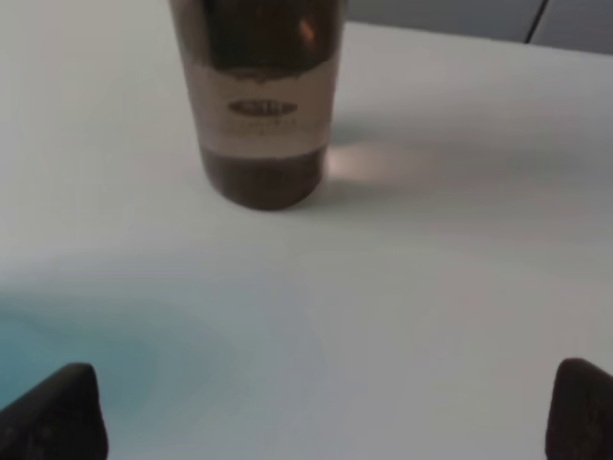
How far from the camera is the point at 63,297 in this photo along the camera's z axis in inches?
10.39

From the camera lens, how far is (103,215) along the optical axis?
29.2cm

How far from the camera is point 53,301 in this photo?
0.26 meters

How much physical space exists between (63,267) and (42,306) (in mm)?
21

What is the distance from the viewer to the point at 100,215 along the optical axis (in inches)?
11.50

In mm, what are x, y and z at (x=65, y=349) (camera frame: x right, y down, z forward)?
(-103, 50, 249)

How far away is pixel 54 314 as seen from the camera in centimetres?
25.9

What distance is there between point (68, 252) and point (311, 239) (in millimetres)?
116

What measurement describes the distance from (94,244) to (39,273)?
1.06 inches

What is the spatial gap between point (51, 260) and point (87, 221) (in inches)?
1.01

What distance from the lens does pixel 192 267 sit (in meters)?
0.28

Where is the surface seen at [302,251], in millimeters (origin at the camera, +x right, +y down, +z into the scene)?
(-3, 10, 287)

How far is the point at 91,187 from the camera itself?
11.89 inches

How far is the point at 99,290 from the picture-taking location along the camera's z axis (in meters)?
0.27

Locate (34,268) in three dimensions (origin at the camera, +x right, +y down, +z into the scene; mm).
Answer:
(-127, 17, 272)

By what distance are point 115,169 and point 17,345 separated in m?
0.10

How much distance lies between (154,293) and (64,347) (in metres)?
0.04

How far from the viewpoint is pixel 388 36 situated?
390 mm
